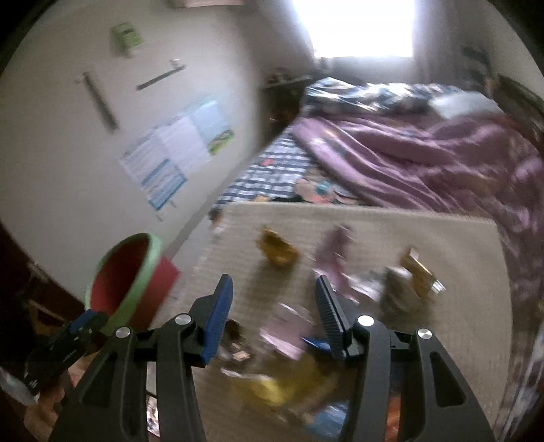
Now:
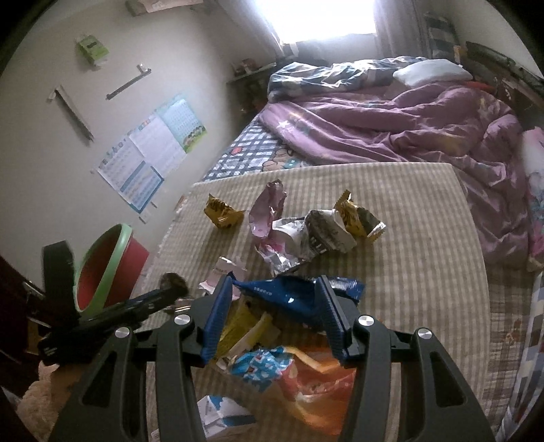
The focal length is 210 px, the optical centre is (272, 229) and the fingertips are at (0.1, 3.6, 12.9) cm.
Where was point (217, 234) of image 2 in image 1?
[267, 269]
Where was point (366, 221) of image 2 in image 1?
[430, 284]
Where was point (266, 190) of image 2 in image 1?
[334, 234]
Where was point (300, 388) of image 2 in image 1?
out of view
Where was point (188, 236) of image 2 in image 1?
[231, 264]
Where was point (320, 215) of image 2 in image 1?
[394, 275]
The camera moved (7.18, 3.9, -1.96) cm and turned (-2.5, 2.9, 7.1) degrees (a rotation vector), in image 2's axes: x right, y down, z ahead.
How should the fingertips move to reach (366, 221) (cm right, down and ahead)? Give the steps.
In image 1: (430, 284)
Lens distortion: too large to triangulate
Depth ≈ 20.9 cm
Right of the camera ≈ 10.1 cm
Down from the camera ≈ -0.9 cm
Offset = (right, down, depth) − fingertips = (10.1, -0.9, 20.9) − (0.1, 3.6, 12.9) = (10.0, -4.5, 8.0) cm
Is that point where the fingertips would close? no
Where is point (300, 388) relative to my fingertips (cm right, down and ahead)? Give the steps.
In image 1: out of view, so can't triangulate
Depth ≈ 11.9 cm
Right of the camera ≈ 2.0 cm
Down from the camera ≈ 11.6 cm
Offset = (right, down, depth) − fingertips = (2.0, 11.6, 11.9) − (0.1, 3.6, 12.9) = (1.9, 8.0, -1.0) cm
Is that point where the fingertips would close? no
